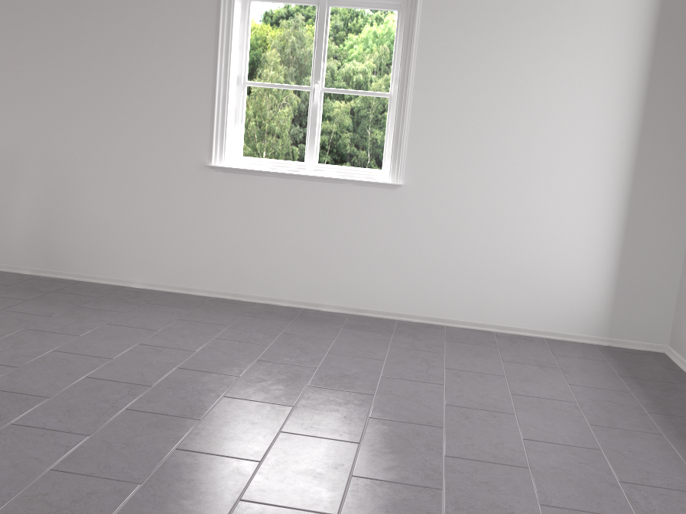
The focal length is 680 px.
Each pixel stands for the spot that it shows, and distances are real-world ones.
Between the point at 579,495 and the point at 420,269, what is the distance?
215 cm

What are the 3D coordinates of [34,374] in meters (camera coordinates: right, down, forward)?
(-1.29, 0.49, 2.87)

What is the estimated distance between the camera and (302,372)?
3.18 m

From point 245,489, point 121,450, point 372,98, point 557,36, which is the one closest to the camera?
point 245,489

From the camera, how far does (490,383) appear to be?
326 centimetres

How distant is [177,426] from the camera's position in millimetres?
2488

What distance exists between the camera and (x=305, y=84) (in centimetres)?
438

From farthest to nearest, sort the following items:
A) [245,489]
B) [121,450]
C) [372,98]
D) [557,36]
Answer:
[372,98], [557,36], [121,450], [245,489]

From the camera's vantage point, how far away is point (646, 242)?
4003 millimetres

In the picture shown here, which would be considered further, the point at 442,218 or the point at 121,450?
the point at 442,218

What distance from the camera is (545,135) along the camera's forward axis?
400 cm

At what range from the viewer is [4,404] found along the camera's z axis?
2550 millimetres

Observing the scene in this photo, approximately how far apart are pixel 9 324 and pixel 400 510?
2419 millimetres

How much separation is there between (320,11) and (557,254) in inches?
83.2

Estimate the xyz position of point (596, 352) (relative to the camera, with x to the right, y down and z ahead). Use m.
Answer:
(1.49, 0.56, 3.95)

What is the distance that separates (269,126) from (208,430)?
247cm

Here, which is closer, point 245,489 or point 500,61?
point 245,489

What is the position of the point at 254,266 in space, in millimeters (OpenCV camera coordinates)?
(-574, 64, 4396)

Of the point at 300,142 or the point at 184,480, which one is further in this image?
the point at 300,142

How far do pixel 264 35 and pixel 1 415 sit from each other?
9.38 ft

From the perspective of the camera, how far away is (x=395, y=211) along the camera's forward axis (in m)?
4.20

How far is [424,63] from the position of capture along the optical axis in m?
4.04

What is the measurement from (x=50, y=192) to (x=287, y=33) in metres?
1.89
